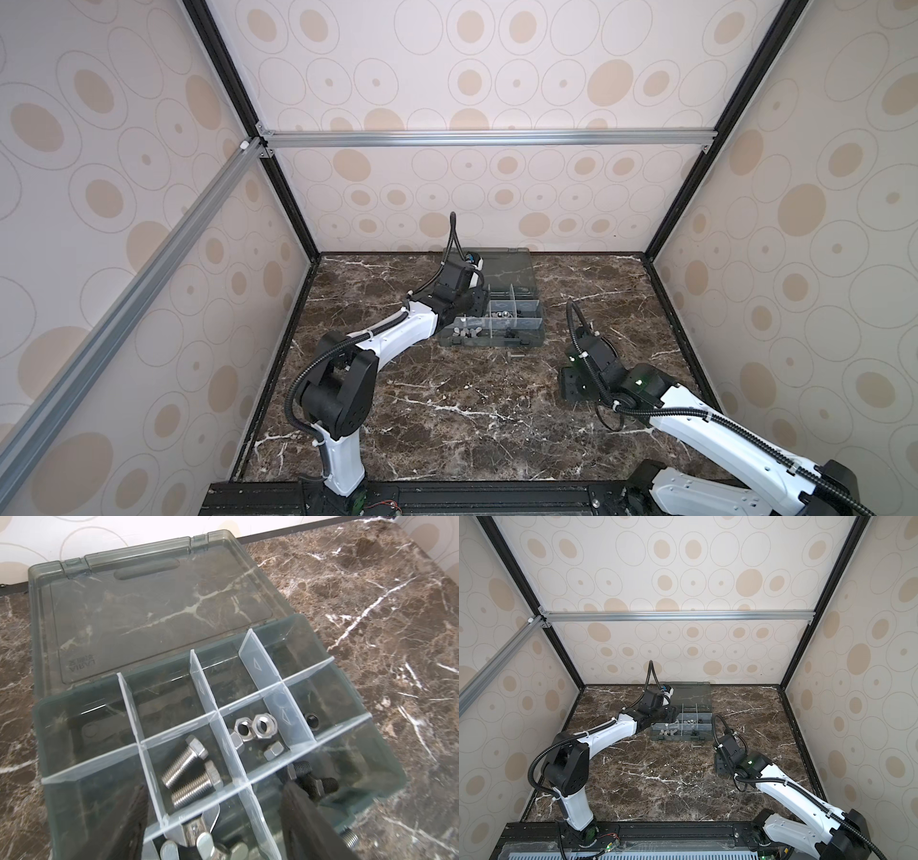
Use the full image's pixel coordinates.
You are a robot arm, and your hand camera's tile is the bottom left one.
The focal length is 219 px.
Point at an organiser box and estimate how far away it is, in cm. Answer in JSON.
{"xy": [387, 765], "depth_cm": 22.0}
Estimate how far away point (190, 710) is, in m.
0.253
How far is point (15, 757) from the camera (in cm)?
21.5
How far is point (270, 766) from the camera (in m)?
0.204
